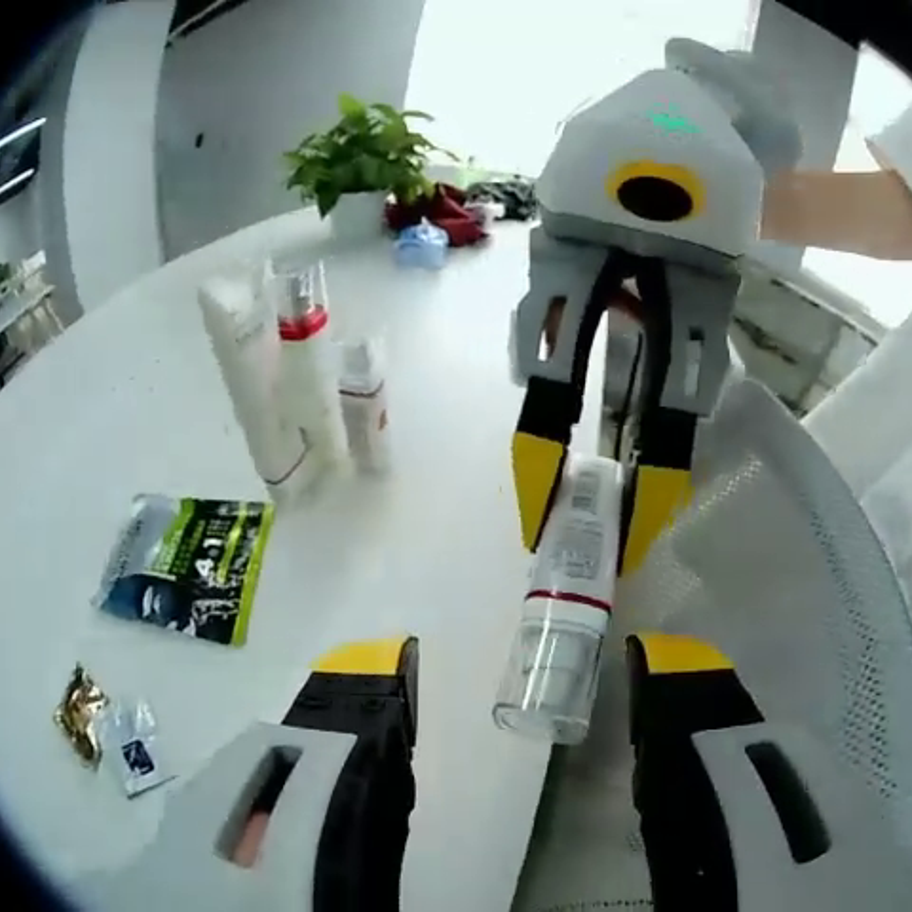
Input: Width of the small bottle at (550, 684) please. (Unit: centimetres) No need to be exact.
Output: 3 cm
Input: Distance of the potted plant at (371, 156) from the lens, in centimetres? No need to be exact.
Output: 61 cm
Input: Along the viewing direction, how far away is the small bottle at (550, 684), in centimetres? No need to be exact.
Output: 10 cm
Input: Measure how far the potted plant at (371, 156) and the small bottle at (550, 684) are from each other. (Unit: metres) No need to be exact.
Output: 0.92 m
